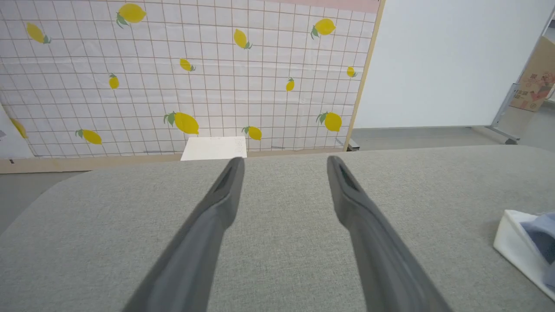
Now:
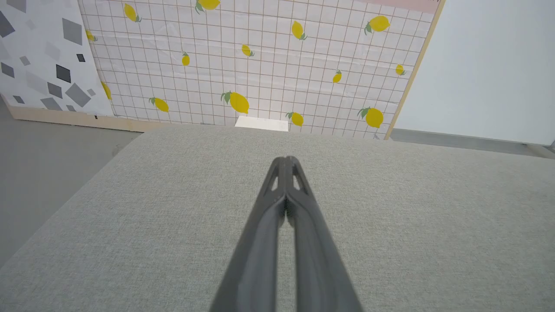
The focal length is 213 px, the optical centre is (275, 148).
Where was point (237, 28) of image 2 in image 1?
[171, 41]
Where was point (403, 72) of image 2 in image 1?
[354, 73]
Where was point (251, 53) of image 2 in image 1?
[192, 68]
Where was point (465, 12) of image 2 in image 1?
[403, 10]
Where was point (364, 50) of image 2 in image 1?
[313, 55]
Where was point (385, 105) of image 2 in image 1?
[341, 108]
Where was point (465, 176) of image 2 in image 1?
[441, 187]
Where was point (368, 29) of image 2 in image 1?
[315, 33]
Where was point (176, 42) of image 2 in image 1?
[99, 62]
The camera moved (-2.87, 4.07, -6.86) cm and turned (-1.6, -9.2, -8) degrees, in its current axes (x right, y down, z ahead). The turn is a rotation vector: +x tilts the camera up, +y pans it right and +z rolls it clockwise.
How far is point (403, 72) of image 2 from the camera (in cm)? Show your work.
In image 1: (354, 73)
Lens distortion: small
Without the rotation = (354, 73) rotated by (1.6, 9.2, 8) degrees = (408, 75)
Parallax in x = 408 − 403 = 5 px, too small to triangulate
Depth by eye ≈ 79.4 cm
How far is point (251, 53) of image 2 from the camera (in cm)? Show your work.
In image 1: (192, 68)
Lens distortion: small
Without the rotation = (192, 68) rotated by (1.6, 9.2, 8) degrees = (240, 57)
Parallax in x = 240 − 251 = -11 px
Pixels from centre = 240 − 275 = -35 px
Depth = (focal length × move right − pixels from centre × move ahead) ÷ parallax = (213 × (-2.87) − (-35) × (-6.86)) ÷ (-11) = (-611.31 − 240.1) ÷ (-11) = -851.41 ÷ (-11) = 77.4 cm
